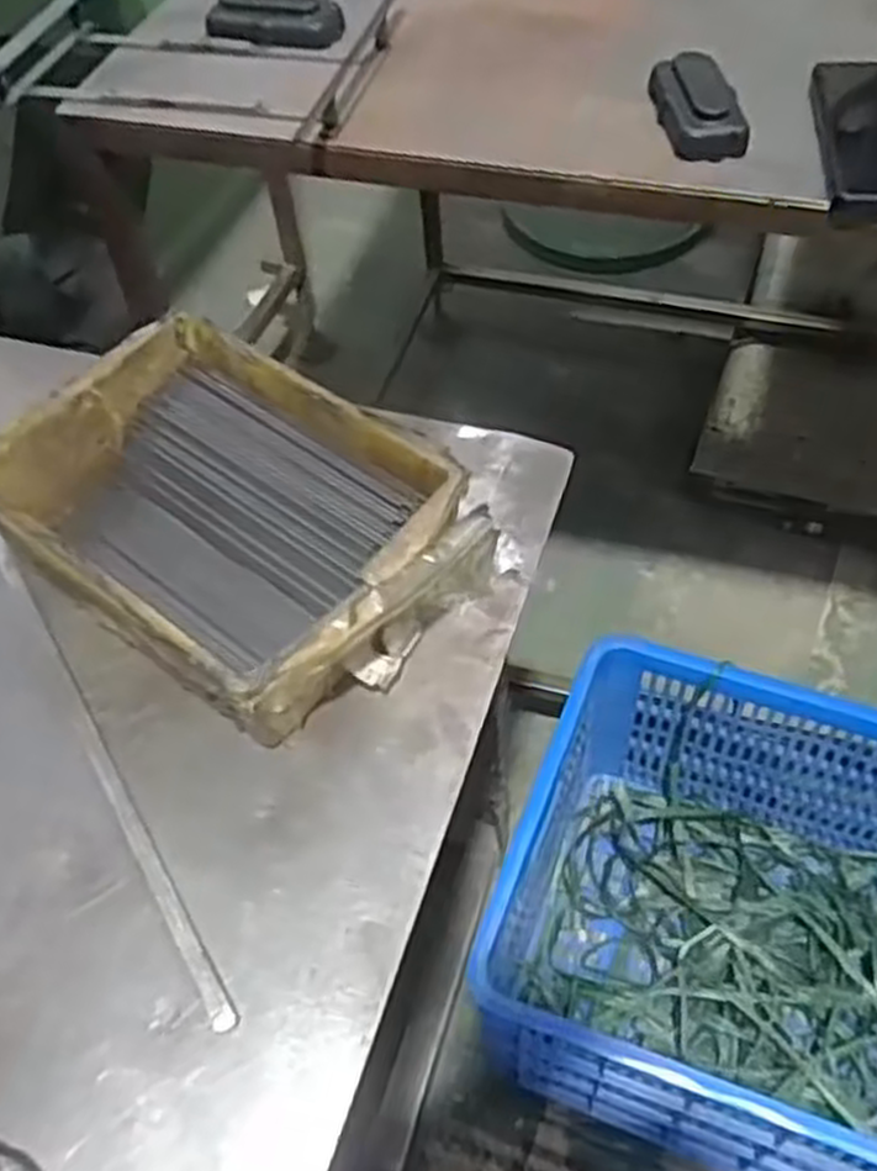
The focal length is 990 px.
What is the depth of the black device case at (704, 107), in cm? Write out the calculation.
Edge pixels: (676, 54), (719, 162)
True span ≈ 8.1 cm
Span in the image = √((719 - 676)² + (162 - 54)²) = 116 px
Depth = focal length · true span / span in the image = 990 · 8.1 / 116 = 69.1 cm
